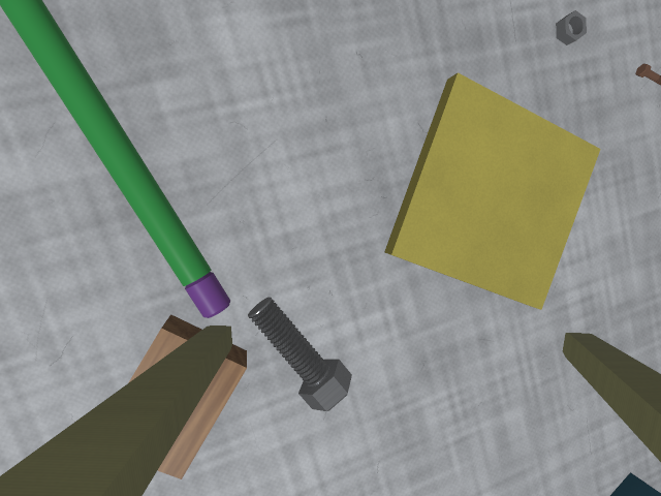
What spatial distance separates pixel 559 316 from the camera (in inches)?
6.53

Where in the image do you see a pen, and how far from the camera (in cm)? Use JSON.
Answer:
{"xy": [116, 151], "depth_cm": 11.7}

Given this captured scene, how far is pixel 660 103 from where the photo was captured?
16.6cm

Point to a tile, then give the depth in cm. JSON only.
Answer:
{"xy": [493, 194], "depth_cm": 14.5}

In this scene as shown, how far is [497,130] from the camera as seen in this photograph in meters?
0.143

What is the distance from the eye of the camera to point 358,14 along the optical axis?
0.448 ft

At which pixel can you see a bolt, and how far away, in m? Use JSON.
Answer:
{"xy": [303, 358], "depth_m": 0.133}

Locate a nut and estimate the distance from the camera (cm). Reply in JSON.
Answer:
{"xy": [576, 27], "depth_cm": 15.2}

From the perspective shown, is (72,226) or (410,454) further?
(410,454)

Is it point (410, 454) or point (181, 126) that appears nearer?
point (181, 126)

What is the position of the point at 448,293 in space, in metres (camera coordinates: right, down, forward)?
(0.047, 0.018, 0.154)

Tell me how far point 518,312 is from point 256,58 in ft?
0.455

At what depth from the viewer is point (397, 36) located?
5.51 inches

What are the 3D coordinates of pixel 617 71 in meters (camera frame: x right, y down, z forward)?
(0.119, -0.073, 0.160)

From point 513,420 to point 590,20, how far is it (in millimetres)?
167

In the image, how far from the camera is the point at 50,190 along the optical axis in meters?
0.123

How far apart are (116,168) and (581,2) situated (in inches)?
7.15

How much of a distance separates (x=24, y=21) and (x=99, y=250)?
64 millimetres

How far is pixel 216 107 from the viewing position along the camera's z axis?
130mm

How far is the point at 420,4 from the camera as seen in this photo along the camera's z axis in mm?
141
